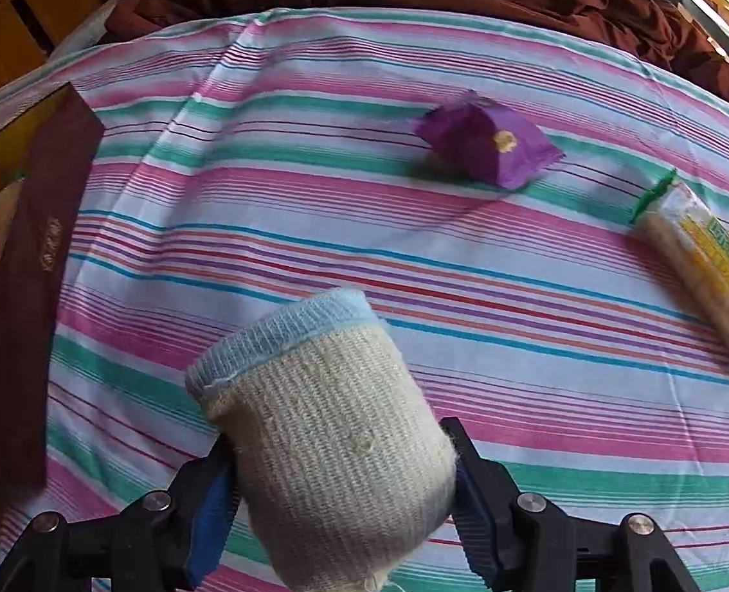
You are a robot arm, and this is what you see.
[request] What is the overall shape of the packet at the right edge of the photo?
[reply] long and narrow
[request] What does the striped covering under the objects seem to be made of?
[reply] woven fabric
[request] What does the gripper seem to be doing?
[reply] picking up or placing a knitted item
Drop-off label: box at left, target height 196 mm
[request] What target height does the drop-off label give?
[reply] 196 mm
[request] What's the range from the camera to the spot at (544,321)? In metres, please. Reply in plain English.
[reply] Looking through the camera, the spot at (544,321) is about 0.156 metres away.
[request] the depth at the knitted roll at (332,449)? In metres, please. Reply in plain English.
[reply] The estimated depth of the knitted roll at (332,449) from the camera is 0.081 metres.
